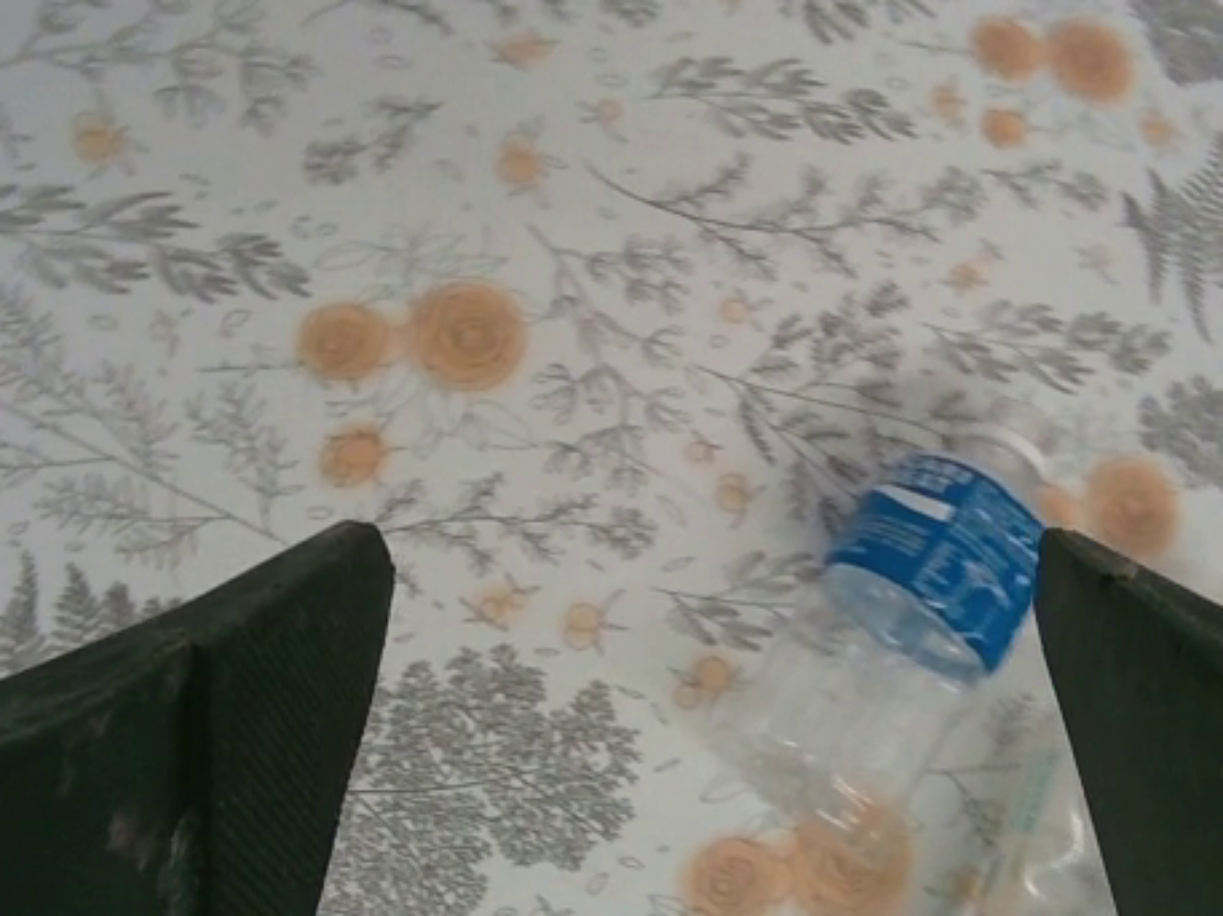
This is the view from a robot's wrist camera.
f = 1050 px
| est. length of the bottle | 17.6 cm |
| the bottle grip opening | 6.1 cm |
